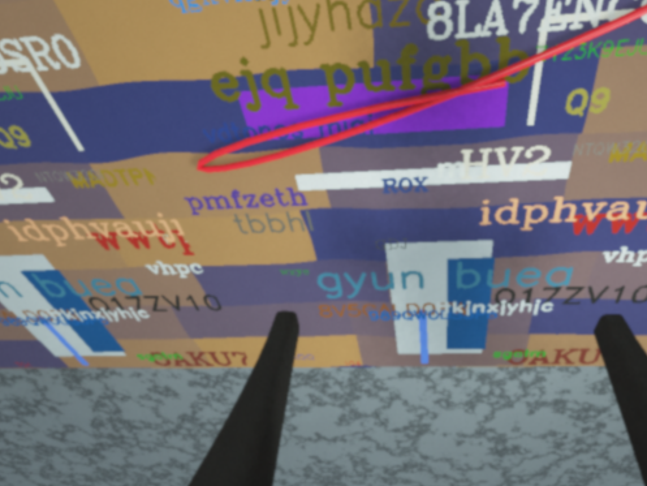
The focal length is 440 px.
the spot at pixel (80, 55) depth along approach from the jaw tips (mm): 142
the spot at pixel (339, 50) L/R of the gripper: left
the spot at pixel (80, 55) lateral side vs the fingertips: left
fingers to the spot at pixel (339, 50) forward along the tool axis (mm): 138
